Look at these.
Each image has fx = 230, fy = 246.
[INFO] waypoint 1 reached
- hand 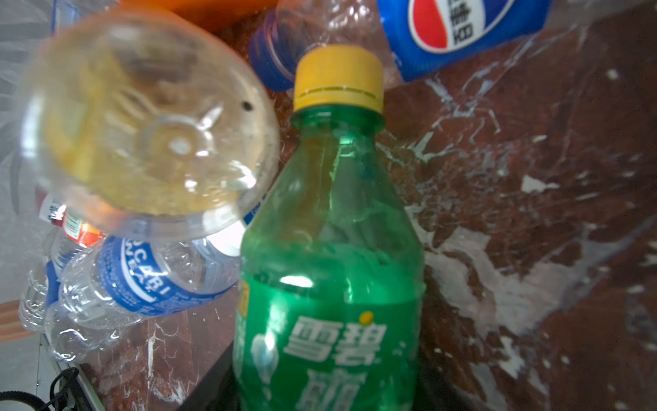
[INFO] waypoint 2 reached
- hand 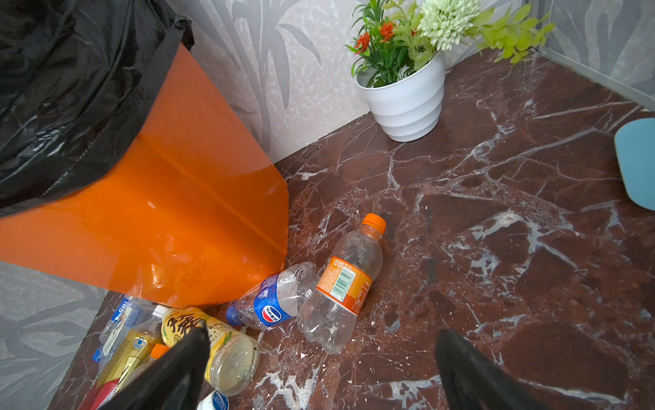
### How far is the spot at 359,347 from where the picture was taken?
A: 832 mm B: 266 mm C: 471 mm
B

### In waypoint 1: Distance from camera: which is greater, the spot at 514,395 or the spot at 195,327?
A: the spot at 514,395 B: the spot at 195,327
B

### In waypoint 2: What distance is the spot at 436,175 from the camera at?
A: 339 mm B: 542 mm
A

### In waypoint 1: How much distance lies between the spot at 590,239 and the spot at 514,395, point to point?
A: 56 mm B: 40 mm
A

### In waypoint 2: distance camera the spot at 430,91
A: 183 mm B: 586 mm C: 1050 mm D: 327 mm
D

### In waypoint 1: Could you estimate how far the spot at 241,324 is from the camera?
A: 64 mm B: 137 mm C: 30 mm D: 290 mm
A

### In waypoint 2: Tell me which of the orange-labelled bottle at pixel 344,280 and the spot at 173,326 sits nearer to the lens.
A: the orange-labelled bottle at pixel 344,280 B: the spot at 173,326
A

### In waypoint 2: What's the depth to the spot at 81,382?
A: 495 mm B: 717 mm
A

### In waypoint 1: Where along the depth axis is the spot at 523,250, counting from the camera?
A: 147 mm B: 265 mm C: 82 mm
C

